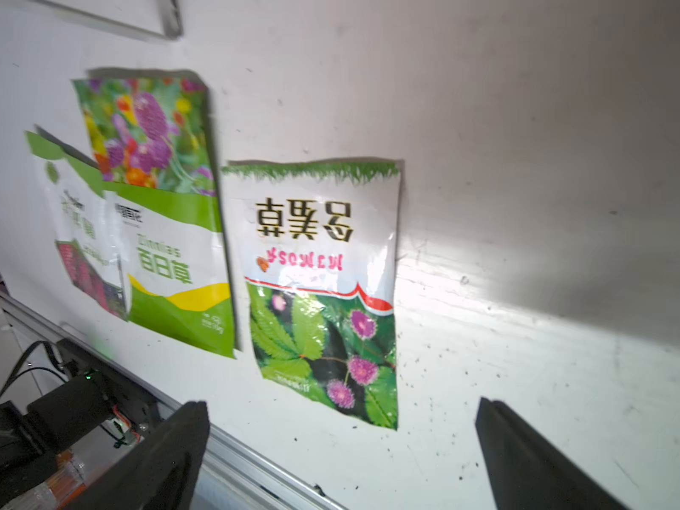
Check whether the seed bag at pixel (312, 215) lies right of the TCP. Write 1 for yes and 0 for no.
0
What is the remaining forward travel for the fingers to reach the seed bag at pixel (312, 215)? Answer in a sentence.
The forward offset of the seed bag at pixel (312, 215) from the gripper's fingertips along the tool axis is 8.0 centimeters.
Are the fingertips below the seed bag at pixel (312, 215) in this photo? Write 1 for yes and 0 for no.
1.
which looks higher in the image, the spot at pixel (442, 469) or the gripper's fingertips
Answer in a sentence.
The gripper's fingertips are higher in the image.
